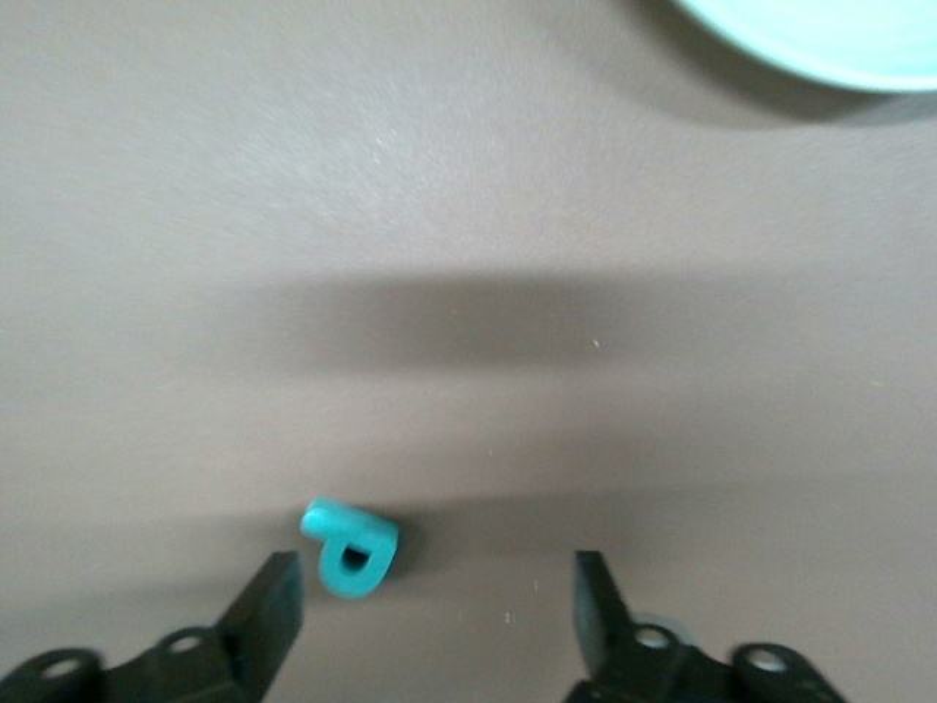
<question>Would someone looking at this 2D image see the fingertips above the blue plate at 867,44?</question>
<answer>No.</answer>
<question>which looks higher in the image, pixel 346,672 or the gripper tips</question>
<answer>The gripper tips.</answer>
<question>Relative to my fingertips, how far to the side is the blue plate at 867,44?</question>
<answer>Right: 11.7 cm.</answer>
